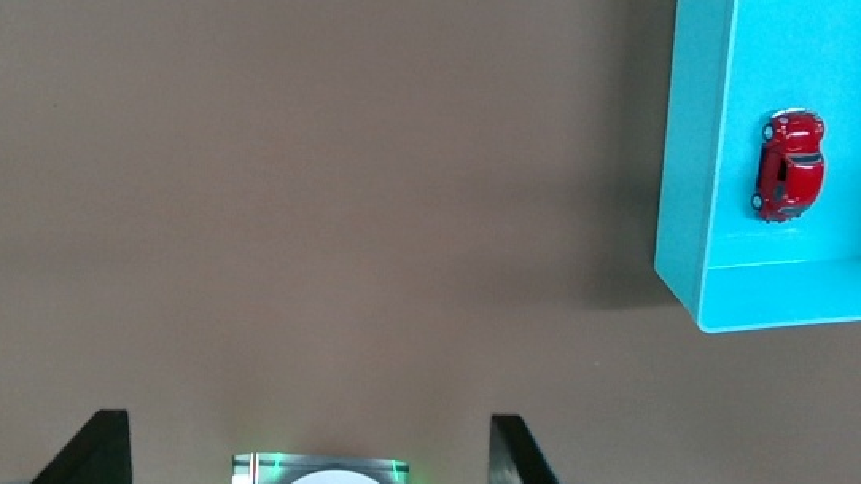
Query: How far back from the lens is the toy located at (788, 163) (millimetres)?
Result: The toy located at (788, 163) sits 561 mm from the camera.
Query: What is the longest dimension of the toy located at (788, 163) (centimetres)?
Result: The longest visible dimension of the toy located at (788, 163) is 10.3 cm.
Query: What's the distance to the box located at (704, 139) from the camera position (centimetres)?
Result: The box located at (704, 139) lies at roughly 50.7 cm from the camera.
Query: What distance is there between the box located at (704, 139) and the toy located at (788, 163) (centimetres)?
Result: The distance from the box located at (704, 139) to the toy located at (788, 163) is 12.3 cm.
